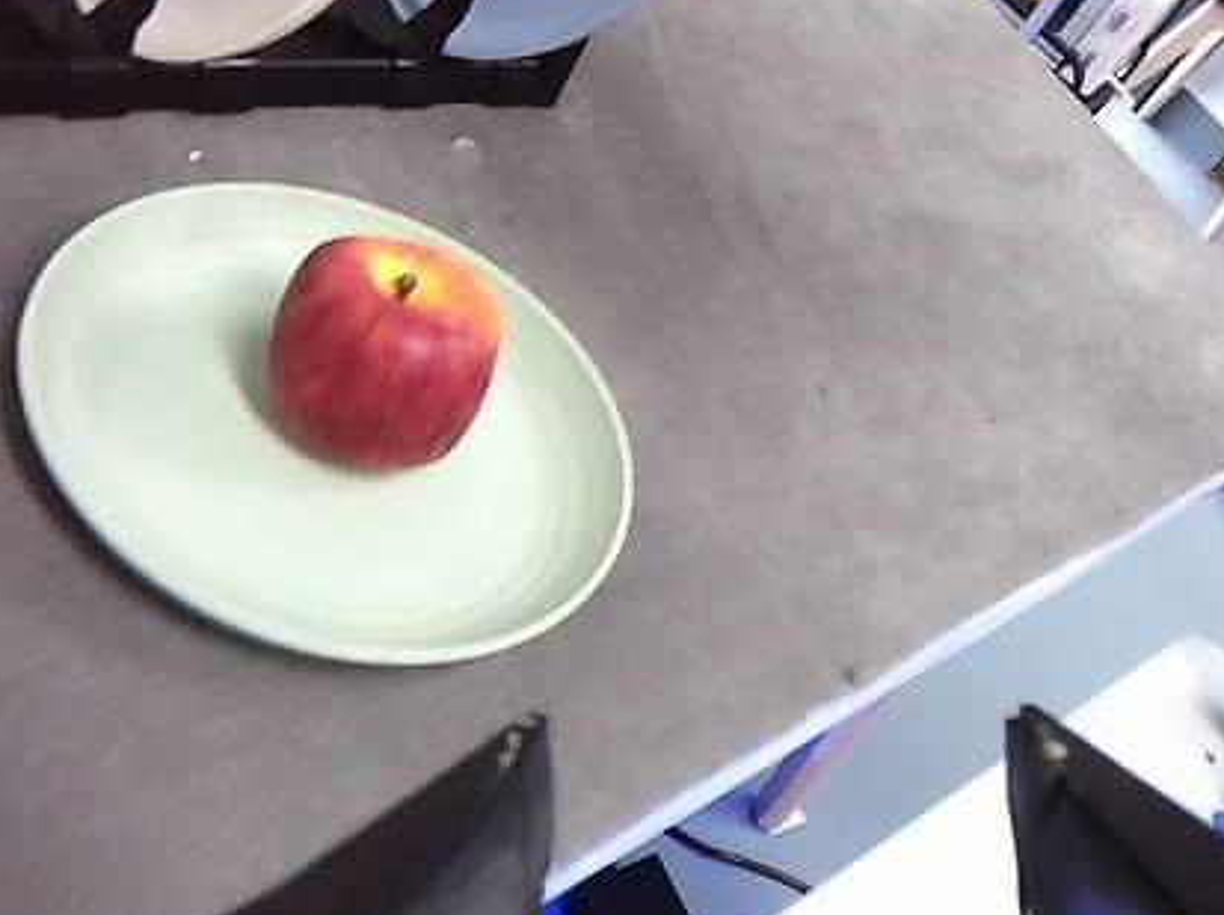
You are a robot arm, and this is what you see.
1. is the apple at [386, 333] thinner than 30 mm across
No
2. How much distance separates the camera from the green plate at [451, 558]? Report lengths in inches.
Looks like 17.8 in.
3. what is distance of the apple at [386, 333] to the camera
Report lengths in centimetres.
The apple at [386, 333] sits about 41.2 cm away.
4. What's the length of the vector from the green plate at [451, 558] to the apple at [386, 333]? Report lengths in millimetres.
Somewhere around 82 mm.
